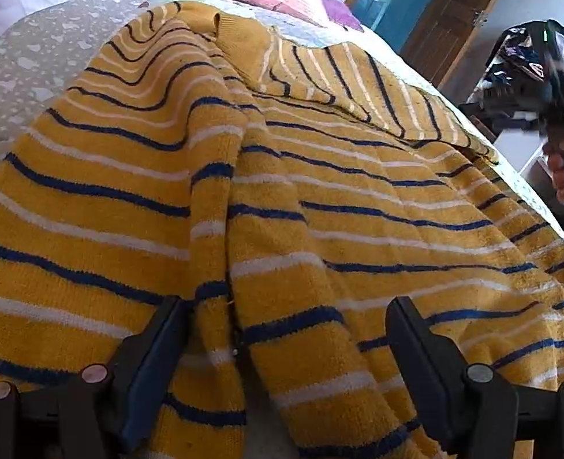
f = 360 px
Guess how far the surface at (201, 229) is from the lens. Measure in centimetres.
around 11.9 centimetres
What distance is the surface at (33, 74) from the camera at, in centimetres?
around 17.1 centimetres
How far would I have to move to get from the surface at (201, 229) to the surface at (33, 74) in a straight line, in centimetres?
around 17.2 centimetres
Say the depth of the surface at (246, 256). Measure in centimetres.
around 11.3 centimetres
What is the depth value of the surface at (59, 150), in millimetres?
around 132 millimetres
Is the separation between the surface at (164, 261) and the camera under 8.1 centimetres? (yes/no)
no
